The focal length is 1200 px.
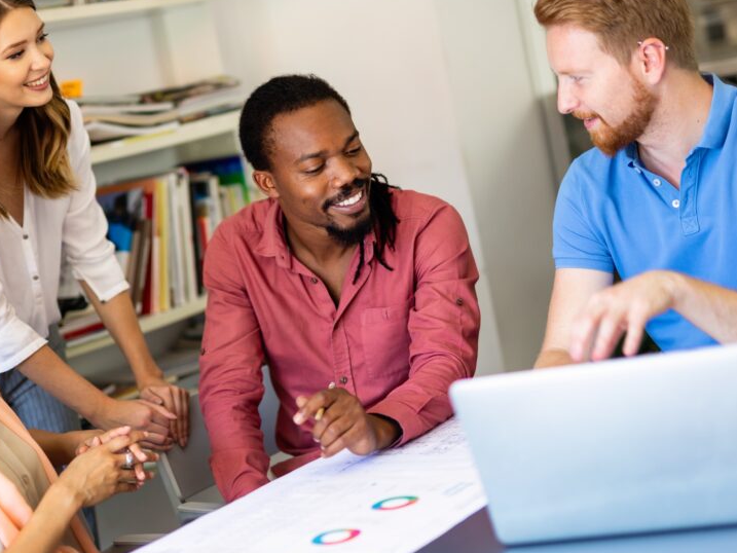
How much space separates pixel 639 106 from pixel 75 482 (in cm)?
100

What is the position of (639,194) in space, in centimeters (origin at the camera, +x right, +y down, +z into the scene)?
(43, -13, 191)

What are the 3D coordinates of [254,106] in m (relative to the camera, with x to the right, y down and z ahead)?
(-0.22, -0.33, 2.30)

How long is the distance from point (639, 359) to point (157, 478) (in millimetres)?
2436

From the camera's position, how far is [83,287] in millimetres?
2701

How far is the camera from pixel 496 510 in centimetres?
122

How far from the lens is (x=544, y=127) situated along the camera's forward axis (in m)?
3.52

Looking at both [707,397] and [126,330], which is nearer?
[707,397]

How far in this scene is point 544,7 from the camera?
1883 millimetres

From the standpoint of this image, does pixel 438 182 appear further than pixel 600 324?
Yes

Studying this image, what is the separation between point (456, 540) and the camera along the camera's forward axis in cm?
129

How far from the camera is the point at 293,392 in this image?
2231mm

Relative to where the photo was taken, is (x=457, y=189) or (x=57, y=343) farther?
(x=457, y=189)

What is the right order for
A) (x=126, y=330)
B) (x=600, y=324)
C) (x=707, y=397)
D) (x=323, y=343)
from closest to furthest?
(x=707, y=397)
(x=600, y=324)
(x=323, y=343)
(x=126, y=330)

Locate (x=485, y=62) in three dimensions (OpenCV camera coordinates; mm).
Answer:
(322, -590, 3321)

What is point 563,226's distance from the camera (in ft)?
6.54

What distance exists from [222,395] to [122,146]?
1.09 m

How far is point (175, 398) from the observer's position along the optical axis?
2193 mm

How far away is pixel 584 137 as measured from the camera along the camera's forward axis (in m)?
3.48

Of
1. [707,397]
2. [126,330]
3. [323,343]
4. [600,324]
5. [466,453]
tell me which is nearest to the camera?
[707,397]

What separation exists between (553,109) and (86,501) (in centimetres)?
224

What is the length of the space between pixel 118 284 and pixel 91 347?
371 millimetres

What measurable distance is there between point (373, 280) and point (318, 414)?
497mm
